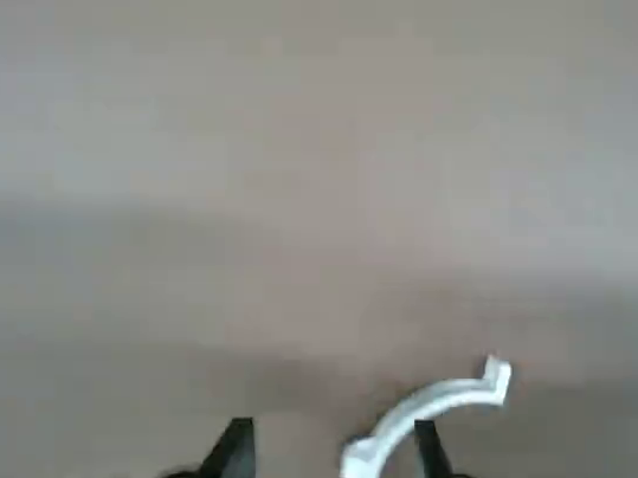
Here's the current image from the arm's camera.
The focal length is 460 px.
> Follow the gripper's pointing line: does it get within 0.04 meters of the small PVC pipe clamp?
no
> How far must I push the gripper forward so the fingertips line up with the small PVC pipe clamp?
Around 0.090 meters forward.
